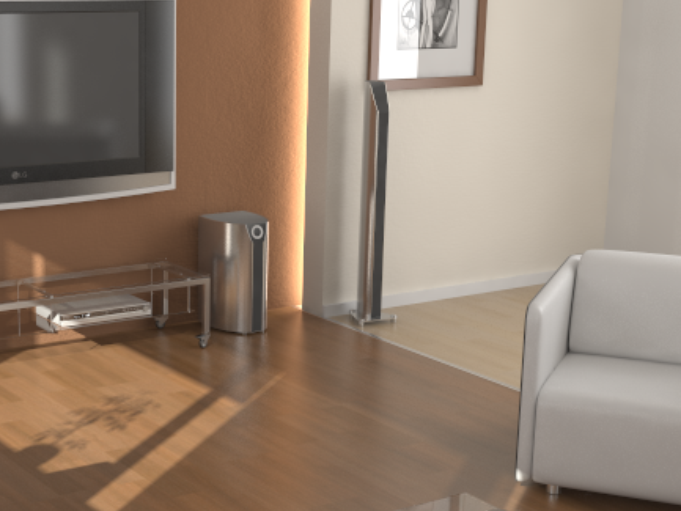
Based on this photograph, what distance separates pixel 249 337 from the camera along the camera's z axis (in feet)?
21.4

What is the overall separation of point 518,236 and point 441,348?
55.2 inches

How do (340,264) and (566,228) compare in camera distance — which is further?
(566,228)

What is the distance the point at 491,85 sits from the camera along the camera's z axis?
7326 millimetres

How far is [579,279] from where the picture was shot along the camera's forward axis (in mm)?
5119

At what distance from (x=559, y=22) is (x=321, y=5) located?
151 centimetres

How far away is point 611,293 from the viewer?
507 centimetres

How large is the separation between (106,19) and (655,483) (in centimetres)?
311

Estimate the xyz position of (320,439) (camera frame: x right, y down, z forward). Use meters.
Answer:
(-0.08, 0.68, 5.17)

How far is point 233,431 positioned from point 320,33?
2301 millimetres

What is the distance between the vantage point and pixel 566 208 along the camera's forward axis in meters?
7.84

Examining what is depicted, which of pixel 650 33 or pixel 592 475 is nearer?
pixel 592 475

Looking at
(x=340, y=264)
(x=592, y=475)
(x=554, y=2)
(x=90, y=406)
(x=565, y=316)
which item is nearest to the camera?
(x=592, y=475)

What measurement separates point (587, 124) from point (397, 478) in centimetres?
353

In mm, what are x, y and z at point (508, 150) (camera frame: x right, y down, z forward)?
(880, -554, 7487)

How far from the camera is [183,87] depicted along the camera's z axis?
6.50m

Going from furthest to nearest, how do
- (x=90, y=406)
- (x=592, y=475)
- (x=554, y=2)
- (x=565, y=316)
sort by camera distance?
(x=554, y=2)
(x=90, y=406)
(x=565, y=316)
(x=592, y=475)

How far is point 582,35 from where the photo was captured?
766 cm

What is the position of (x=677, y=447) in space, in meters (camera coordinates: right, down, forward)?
(1.05, 0.60, 4.47)

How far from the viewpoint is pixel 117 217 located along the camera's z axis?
6411 mm

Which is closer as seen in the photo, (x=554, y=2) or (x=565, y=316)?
(x=565, y=316)

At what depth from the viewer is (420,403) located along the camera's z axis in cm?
564

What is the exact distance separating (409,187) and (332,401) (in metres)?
1.81
